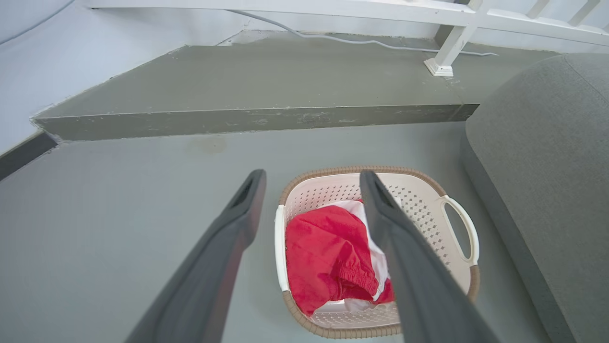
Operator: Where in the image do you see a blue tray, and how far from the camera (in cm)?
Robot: Blue tray not found.
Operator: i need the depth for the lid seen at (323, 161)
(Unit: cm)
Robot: No lid in this image.
Operator: how far past the basket seen at (420, 201) is pixel (307, 110), depth-wise
(Unit: cm)
Robot: 12.8 cm.
